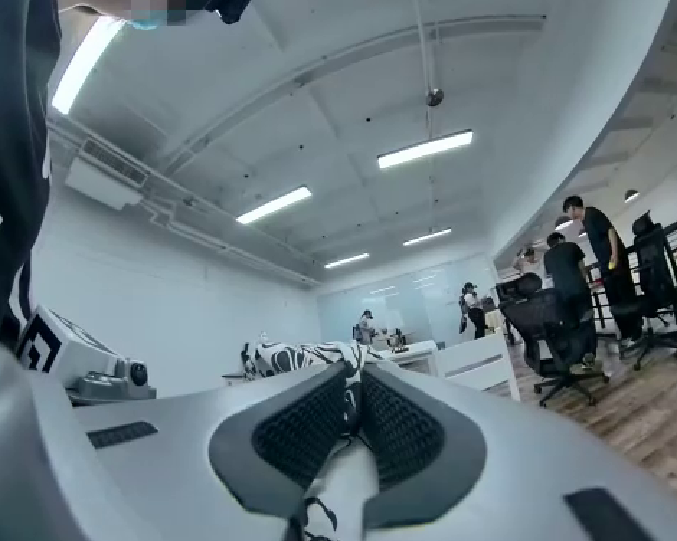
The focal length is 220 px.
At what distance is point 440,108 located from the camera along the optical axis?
2.423m

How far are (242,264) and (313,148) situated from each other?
2.836 metres

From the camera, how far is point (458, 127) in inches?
108.08

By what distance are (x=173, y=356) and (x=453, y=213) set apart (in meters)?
6.965

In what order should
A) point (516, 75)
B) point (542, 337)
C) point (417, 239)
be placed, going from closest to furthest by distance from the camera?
point (542, 337) → point (516, 75) → point (417, 239)

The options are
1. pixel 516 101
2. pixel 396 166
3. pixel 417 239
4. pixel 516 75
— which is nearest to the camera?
pixel 516 75

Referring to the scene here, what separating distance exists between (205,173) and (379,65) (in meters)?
2.917

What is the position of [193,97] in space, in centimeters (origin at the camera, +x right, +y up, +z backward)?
(-157.1, 177.8, -165.6)

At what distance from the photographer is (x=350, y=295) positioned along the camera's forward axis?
6.205m

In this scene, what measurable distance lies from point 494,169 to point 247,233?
552.9 centimetres

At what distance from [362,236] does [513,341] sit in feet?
14.893

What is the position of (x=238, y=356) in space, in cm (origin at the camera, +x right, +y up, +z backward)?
(-184.4, -158.7, -373.9)

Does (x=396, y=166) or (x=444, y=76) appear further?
(x=396, y=166)

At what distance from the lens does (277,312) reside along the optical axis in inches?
199.10

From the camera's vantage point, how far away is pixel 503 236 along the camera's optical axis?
428.9 cm

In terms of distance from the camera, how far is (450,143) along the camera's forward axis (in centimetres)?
212.2

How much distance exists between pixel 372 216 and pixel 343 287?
7.425ft

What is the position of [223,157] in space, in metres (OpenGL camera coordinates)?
(-1.722, 1.635, -2.779)

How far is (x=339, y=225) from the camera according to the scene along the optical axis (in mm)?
5381

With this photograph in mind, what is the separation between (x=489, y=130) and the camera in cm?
276.1

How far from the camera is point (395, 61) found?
1.774 meters
